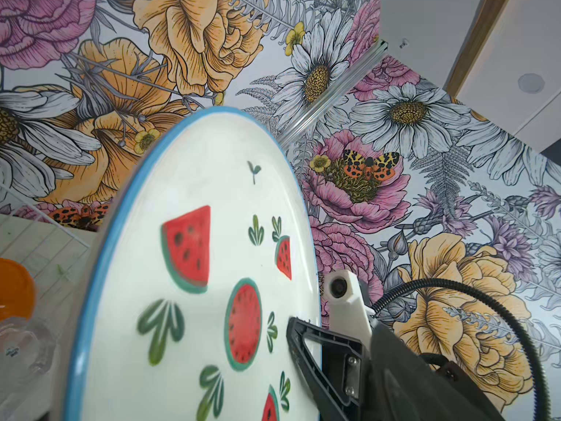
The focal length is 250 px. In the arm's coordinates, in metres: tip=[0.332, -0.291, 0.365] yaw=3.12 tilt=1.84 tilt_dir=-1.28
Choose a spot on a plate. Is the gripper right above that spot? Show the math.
Plate: at (202, 278)
Spot straight below the gripper: (203, 398)
Offset right in the image ~ -0.031 m
Offset up in the image ~ 0.011 m
Image right, in the arm's axes = (cos(yaw), sin(yaw)) = (cos(3.12), sin(3.12)) = (-1.000, 0.022)
Image up, in the arm's axes = (-sin(yaw), cos(yaw)) = (-0.022, -1.000)
Move = offset right * image right + offset up * image up = -0.031 * (-1.000, 0.022) + 0.011 * (-0.022, -1.000) = (0.031, -0.012) m
Goal = tip + move = (0.332, -0.291) + (0.031, -0.012) = (0.363, -0.303) m
Length of the move = sqrt(0.031**2 + (-0.012)**2) = 0.033 m
Lined up (within 0.02 m)? 0.033 >= 0.02, so no
